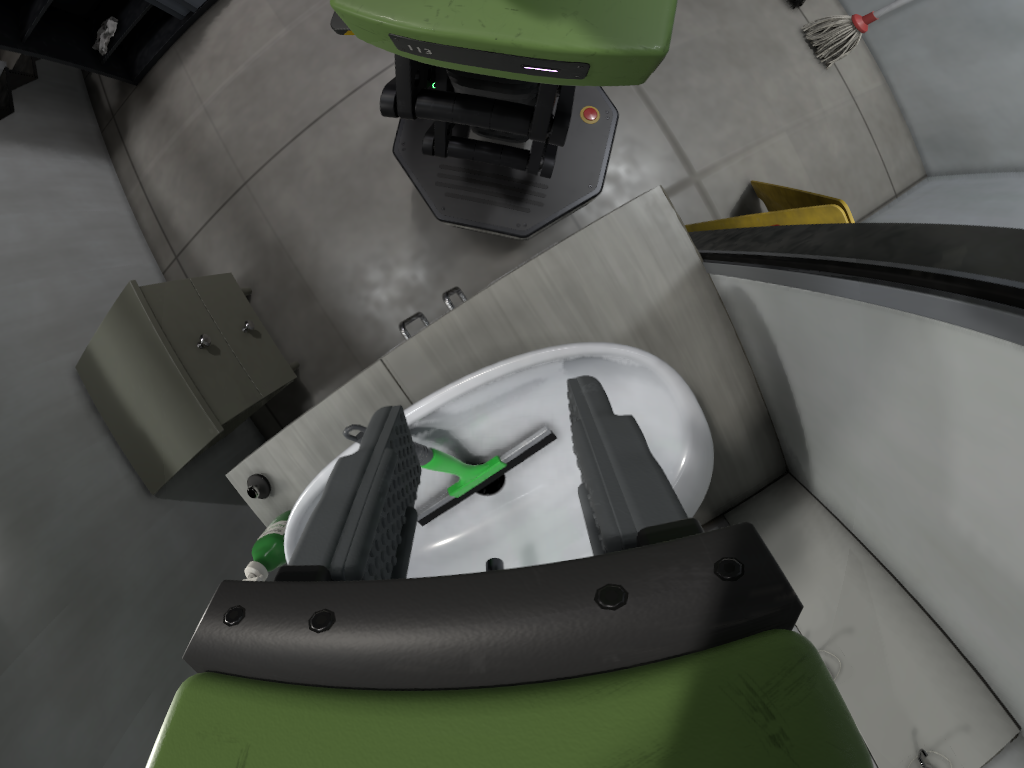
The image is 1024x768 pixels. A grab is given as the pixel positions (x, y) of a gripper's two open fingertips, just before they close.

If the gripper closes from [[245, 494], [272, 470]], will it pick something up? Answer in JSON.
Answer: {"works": true}

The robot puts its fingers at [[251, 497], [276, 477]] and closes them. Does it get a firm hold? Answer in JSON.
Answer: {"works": true}

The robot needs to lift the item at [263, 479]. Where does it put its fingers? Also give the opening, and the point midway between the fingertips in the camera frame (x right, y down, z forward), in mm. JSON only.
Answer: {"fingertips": [[246, 470], [273, 499]], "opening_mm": 61, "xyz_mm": [-381, 153, 592]}

